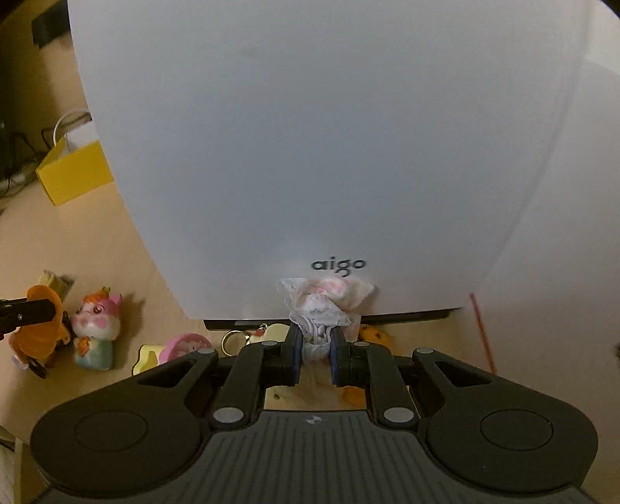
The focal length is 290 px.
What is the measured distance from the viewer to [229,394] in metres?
0.065

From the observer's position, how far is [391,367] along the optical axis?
0.081 metres

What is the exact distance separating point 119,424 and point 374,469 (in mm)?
54

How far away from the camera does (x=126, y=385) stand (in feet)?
0.198

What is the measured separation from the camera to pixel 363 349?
97 millimetres

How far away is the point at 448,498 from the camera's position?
0.105 feet

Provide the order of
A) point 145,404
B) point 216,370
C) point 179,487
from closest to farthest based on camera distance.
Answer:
point 179,487, point 145,404, point 216,370

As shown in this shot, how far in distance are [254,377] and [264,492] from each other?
0.040 metres

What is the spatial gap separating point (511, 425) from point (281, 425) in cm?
5.1

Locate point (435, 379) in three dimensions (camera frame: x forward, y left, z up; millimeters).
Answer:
(71, -33, -30)

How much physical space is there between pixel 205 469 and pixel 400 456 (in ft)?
0.118

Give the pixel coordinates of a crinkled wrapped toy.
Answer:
(322, 306)

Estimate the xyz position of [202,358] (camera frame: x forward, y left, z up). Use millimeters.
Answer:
(83, 36, -28)

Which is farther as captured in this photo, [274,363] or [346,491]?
[274,363]

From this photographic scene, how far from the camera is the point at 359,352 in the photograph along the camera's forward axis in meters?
0.098

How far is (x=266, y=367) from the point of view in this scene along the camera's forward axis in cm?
8.9

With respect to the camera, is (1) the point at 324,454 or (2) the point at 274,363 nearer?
(1) the point at 324,454

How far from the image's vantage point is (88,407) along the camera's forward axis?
0.047 metres
